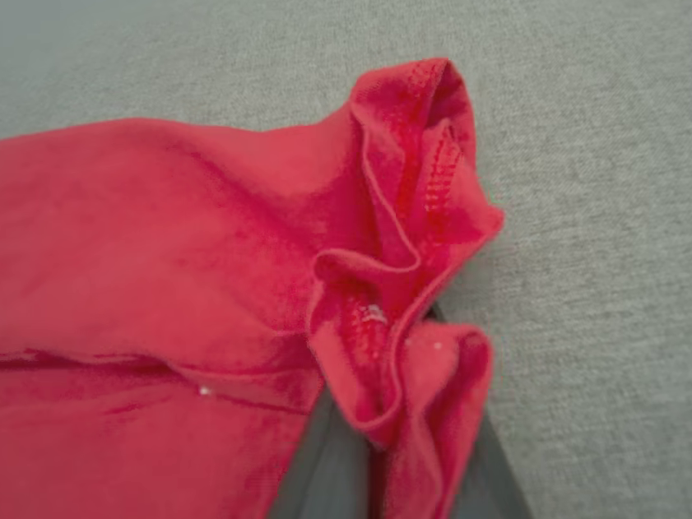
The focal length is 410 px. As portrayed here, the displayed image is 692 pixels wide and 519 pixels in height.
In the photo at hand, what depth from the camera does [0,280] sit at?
0.389ft

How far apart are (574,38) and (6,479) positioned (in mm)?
206

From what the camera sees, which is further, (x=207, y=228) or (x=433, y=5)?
(x=433, y=5)

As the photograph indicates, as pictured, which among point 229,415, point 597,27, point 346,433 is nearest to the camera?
point 346,433

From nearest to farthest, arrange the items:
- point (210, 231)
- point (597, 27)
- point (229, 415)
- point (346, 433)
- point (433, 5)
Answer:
point (346, 433) → point (229, 415) → point (210, 231) → point (597, 27) → point (433, 5)

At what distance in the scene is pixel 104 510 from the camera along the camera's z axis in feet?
0.274

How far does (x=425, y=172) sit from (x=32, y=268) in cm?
11.1

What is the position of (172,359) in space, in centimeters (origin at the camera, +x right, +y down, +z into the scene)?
(-3.8, 2.2, 9.2)

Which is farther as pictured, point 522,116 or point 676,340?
point 522,116

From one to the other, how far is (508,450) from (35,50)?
0.324 m

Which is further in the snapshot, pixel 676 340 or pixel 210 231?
pixel 210 231

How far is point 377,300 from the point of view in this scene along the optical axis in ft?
0.275

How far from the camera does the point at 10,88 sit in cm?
22.1

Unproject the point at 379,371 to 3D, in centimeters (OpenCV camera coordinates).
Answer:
(0.6, 2.1, 7.5)

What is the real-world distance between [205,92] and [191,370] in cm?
12.0

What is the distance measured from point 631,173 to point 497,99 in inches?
1.84

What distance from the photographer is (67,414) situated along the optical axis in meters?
0.097

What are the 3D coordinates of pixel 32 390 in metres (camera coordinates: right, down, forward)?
(-0.076, 0.032, 0.103)

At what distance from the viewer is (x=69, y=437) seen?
9.4cm

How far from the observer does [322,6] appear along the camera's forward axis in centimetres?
19.1

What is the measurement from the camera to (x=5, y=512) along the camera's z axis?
8.8 cm

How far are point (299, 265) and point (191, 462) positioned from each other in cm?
4.8

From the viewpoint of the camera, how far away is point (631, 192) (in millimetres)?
97
